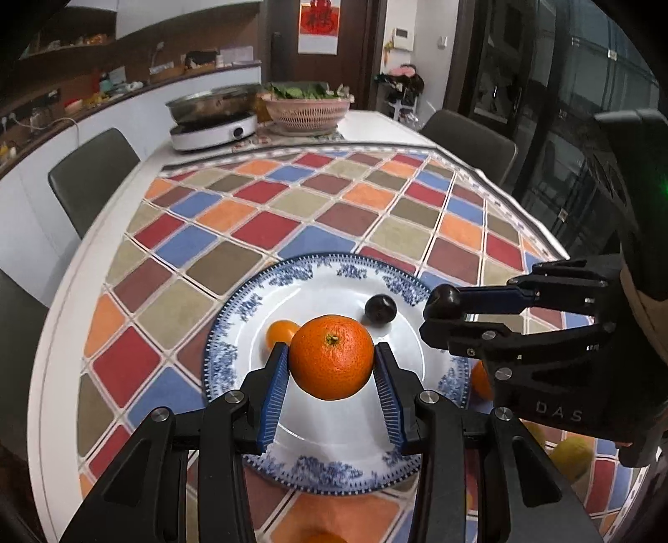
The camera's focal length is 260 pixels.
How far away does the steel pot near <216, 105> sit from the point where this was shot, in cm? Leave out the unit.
44.5
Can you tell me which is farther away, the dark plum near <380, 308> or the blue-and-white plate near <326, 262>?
blue-and-white plate
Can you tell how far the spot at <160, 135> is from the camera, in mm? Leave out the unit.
1250
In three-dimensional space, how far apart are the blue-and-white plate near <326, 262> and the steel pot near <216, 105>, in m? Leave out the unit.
0.508
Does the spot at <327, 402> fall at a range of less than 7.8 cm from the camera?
No.
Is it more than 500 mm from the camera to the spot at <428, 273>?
No.
